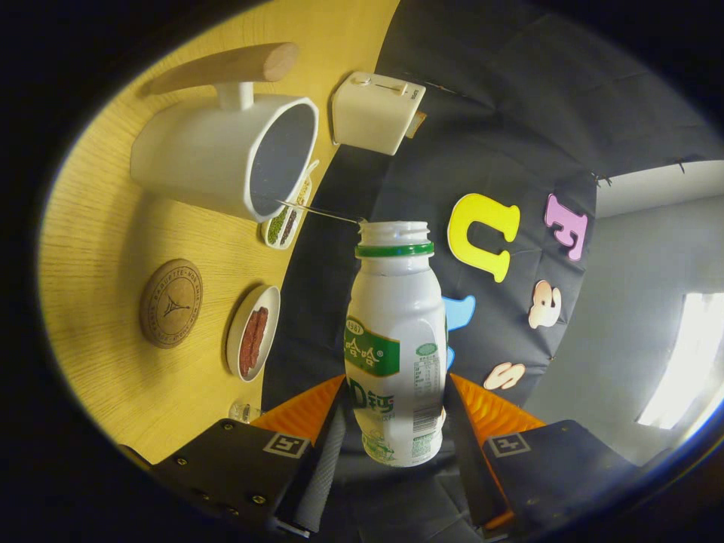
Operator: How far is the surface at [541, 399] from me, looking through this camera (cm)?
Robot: roughly 102.7cm
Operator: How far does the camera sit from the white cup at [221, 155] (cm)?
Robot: roughly 8.0cm
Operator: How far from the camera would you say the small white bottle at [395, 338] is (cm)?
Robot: roughly 9.9cm
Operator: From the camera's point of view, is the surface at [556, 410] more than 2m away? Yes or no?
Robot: no
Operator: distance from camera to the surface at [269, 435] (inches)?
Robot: roughly 2.7in
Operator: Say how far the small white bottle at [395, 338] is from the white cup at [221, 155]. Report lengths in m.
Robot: roughly 0.116m
